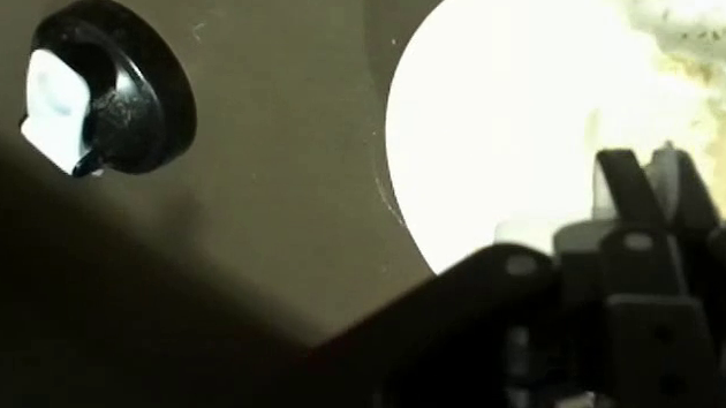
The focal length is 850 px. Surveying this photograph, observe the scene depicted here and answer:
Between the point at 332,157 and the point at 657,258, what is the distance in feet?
1.008

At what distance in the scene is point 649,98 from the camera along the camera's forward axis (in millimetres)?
225

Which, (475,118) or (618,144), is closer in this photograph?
(618,144)

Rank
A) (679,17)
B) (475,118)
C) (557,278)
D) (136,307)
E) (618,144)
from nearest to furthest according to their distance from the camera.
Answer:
1. (557,278)
2. (679,17)
3. (618,144)
4. (475,118)
5. (136,307)

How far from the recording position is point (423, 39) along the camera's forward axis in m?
0.255

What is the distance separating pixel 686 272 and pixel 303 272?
0.362 meters

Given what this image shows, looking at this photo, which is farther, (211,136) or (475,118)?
(211,136)

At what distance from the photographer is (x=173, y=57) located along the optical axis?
0.445 meters

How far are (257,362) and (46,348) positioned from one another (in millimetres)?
201

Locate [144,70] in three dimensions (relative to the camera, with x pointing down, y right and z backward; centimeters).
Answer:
(-6.7, -10.6, -43.5)

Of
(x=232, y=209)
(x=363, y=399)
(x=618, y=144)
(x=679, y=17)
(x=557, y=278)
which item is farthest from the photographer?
(x=232, y=209)

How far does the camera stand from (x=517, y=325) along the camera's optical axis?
114 millimetres

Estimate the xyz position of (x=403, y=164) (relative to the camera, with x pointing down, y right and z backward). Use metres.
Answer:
(-0.013, 0.014, -0.279)

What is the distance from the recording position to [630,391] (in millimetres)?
87

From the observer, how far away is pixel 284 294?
504 mm

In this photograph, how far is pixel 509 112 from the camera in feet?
0.847

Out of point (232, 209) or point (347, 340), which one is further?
point (232, 209)

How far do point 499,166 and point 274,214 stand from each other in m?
0.222

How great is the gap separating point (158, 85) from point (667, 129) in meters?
0.285

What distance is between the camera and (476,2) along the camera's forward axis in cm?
23.9

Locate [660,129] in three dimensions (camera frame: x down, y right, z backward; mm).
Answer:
(-21, 83, -228)

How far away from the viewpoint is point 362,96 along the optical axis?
0.386m

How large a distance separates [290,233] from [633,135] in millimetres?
267
